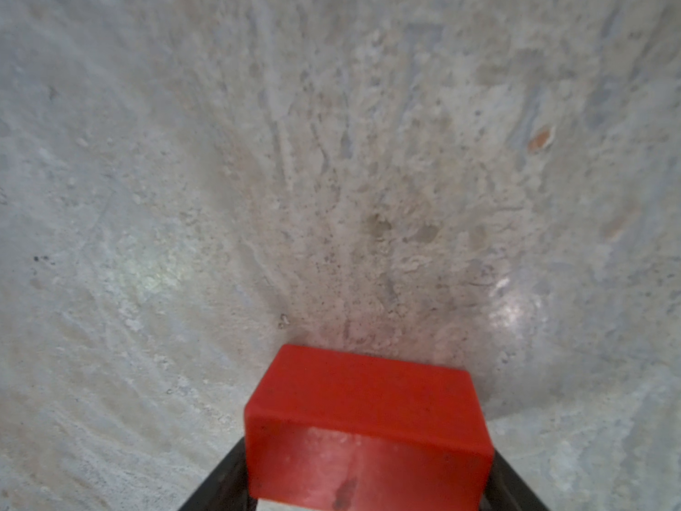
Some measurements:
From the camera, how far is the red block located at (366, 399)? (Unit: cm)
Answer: about 7.9 cm
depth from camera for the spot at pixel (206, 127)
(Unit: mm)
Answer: about 88 mm
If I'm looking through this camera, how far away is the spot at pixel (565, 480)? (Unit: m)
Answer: about 0.096 m
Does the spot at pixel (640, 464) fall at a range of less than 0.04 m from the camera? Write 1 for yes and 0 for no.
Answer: 0
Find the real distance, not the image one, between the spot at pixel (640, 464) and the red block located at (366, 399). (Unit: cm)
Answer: about 9.6 cm
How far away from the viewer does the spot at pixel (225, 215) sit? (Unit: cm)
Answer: about 9.4 cm
